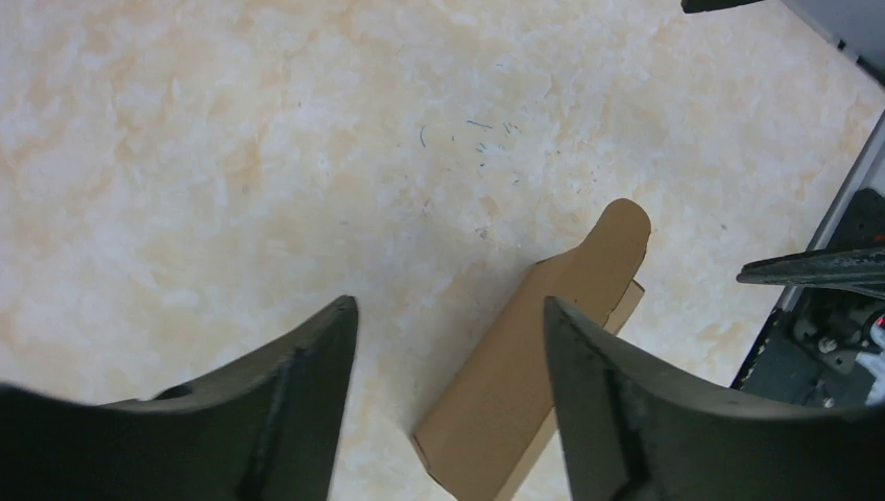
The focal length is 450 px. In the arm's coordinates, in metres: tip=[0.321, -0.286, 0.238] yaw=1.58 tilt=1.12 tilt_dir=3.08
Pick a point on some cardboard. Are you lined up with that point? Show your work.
Cardboard: pixel (483, 432)
Going straight down, the gripper lands at: (410, 340)
Gap right in the image ~ 0.037 m
Gap up in the image ~ -0.056 m
Image right, in the arm's axes = (cos(yaw), sin(yaw)) = (cos(1.58), sin(1.58)) = (-0.009, 1.000)
Image up, in the arm's axes = (-sin(yaw), cos(yaw)) = (-1.000, -0.009)
Move = gap right * image right + gap up * image up = 0.037 * (-0.009, 1.000) + (-0.056) * (-1.000, -0.009) = (0.056, 0.038) m
Goal = tip + move = (0.321, -0.286) + (0.056, 0.038) = (0.377, -0.248) m
Distance to move = sqrt(0.056**2 + 0.038**2) = 0.068 m
Lined up (within 0.02 m)? 0.068 >= 0.02, so no
